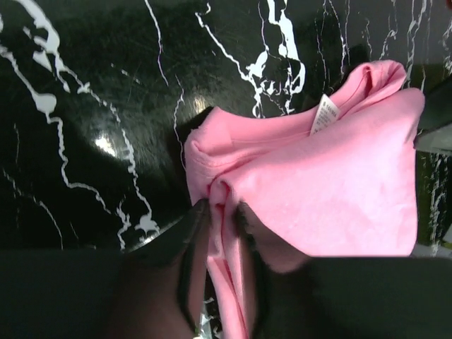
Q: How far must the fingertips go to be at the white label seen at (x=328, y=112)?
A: 113 millimeters
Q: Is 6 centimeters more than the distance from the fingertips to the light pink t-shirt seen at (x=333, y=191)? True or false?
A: False
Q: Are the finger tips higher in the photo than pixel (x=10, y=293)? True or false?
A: True
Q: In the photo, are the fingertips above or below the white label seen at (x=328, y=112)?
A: Below
